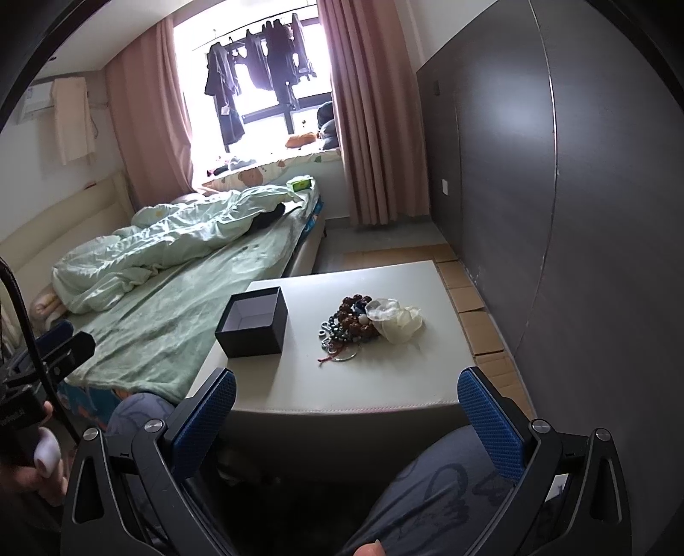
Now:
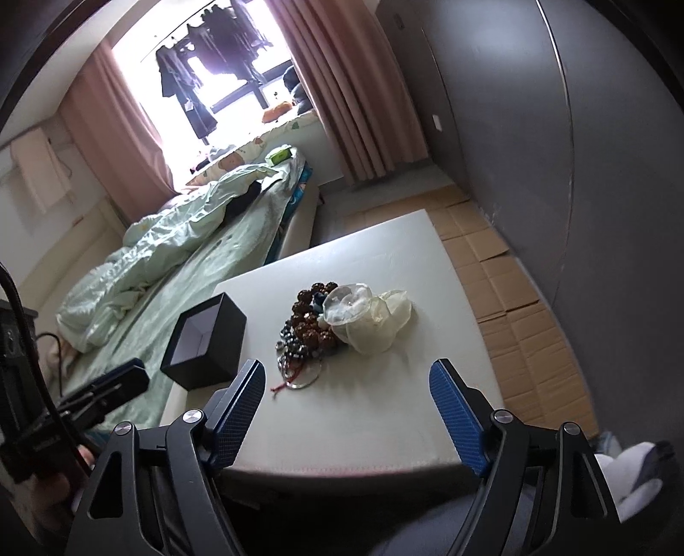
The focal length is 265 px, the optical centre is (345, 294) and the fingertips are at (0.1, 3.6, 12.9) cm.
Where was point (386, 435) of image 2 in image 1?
[408, 388]
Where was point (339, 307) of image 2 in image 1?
[376, 311]
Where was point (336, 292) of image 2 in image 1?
[372, 303]
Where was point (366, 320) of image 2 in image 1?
[393, 322]
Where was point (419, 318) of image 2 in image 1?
[426, 327]
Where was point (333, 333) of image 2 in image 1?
[372, 326]
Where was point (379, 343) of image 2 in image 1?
[401, 338]
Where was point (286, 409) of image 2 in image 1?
[331, 373]
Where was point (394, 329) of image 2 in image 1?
[411, 330]
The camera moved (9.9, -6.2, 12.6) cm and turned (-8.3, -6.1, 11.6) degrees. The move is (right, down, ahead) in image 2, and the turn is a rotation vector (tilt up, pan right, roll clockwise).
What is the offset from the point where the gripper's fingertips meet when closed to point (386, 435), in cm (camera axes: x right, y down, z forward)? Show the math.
Match in image 1: (408, 388)
Lens distortion: too large to triangulate
Estimated depth ≈ 19.0 cm
Right of the camera ≈ 3.3 cm
Down from the camera ≈ 11.4 cm
Offset = (right, down, depth) - fingertips = (3.3, 11.4, 19.0) - (0.1, 3.6, 12.9) = (3.2, 7.8, 6.1) cm
Would the fingertips close on that exact spot? no
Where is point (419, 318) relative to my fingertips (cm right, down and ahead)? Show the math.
Match in image 1: (426, 327)
Lens distortion: small
Without the rotation = (426, 327) rotated by (8.3, 6.1, -11.6) degrees = (459, 269)
Parallax in y = 269 - 318 = -49 px
Pixels from centre = 269 - 294 = -25 px
Depth = (focal length · move down - pixels from centre · move ahead) / parallax = (265 · (-6.2) - (-25) · 12.6) / (-49) = (-1643 - (-315)) / (-49) = -1328 / (-49) = 27.1 cm
Right of the camera ≈ 7.9 cm
Down from the camera ≈ 2.6 cm
Offset = (right, down, depth) - fingertips = (7.9, 2.6, 27.1) - (0.1, 3.6, 12.9) = (7.8, -1.0, 14.2) cm
Would the fingertips close on that exact spot? no
